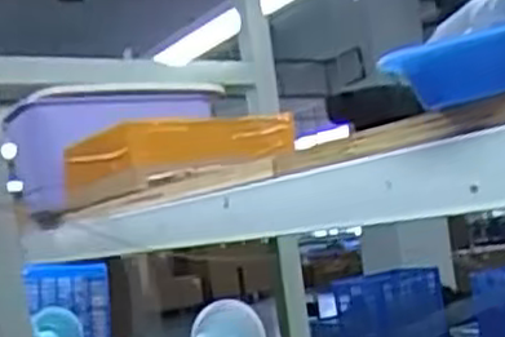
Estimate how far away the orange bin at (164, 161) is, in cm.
96.4
